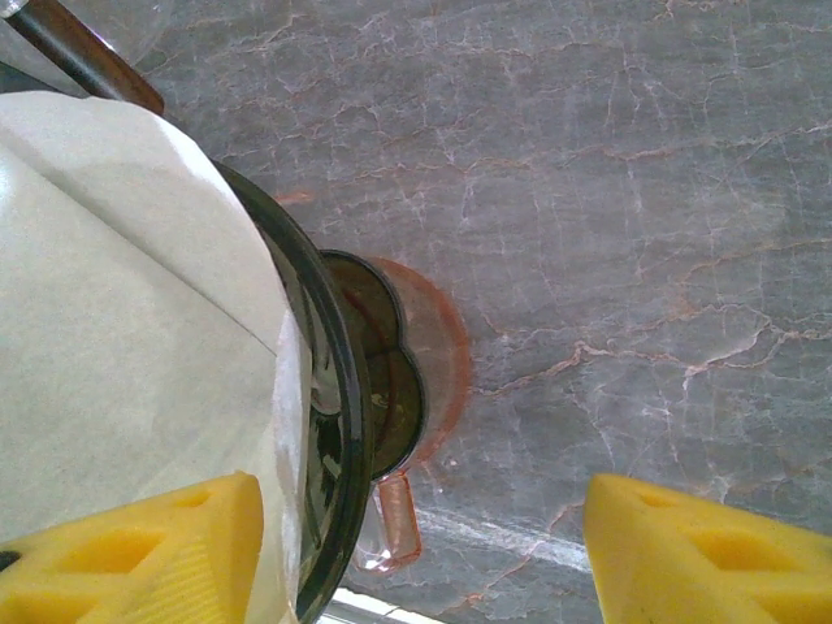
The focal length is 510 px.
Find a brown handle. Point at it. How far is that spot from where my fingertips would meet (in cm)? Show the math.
Where the fingertips would meet: at (423, 498), depth: about 9.3 cm
Brown handle: at (44, 22), depth: about 20.4 cm
Forward = object depth - fingertip depth = 20.4 - 9.3 = 11.1 cm
Right of the fingertips: about -15.2 cm
Down from the fingertips: about -15.0 cm
Distance = sqrt(forward^2 + right^2 + down^2) = sqrt(11.1^2 + (-15.2)^2 + (-15.0)^2) = 24.1 cm
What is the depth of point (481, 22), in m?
0.247
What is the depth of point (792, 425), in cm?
21.3
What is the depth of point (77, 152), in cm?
9.2
